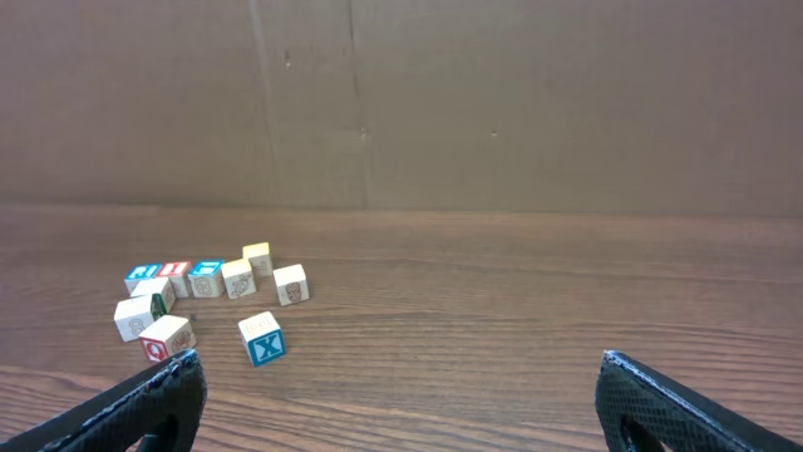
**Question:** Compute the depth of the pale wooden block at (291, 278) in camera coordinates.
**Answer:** 42.9 cm

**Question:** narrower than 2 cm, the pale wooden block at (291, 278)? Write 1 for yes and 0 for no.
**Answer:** 0

